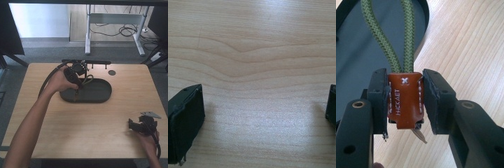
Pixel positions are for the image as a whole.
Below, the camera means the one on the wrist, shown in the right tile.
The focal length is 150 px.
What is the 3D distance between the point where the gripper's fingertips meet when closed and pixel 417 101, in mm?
15

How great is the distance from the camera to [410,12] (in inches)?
4.04

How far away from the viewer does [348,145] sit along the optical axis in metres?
0.050

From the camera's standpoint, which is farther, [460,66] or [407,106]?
[460,66]

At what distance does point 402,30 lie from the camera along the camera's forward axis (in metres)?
0.281

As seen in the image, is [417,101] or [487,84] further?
[487,84]

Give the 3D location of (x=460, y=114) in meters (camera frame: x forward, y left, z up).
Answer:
(0.074, -0.018, -0.014)

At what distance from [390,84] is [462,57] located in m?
0.218

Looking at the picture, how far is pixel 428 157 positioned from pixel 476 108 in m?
0.221

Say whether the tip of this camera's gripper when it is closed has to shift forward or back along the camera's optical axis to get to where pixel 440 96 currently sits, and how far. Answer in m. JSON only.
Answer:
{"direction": "back", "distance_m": 0.030}

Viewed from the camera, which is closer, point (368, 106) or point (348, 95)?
point (368, 106)

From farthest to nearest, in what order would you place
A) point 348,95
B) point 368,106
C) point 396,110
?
1. point 348,95
2. point 396,110
3. point 368,106

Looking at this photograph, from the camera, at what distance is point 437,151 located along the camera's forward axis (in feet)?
0.887

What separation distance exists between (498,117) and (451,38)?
16.3 centimetres

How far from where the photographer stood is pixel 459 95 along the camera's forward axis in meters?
0.283

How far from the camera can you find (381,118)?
0.081m

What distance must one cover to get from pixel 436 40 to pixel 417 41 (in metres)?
0.035

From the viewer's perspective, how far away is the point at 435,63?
28.3 cm

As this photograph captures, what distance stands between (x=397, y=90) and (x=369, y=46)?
20.4cm

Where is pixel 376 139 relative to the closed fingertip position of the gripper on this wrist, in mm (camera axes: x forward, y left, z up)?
(147, 69, -96)

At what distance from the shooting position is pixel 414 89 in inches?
4.00

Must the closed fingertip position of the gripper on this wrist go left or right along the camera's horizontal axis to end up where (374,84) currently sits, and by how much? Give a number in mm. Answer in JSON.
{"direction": "left", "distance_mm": 18}

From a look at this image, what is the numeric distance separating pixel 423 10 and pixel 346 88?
0.203 m

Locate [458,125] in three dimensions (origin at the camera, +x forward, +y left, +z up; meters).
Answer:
(0.074, -0.018, -0.019)

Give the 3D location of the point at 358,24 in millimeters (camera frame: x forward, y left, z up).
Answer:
(273, 116, 112)

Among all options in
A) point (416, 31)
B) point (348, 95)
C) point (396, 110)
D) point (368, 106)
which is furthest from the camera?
point (416, 31)

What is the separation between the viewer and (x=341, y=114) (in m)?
0.256
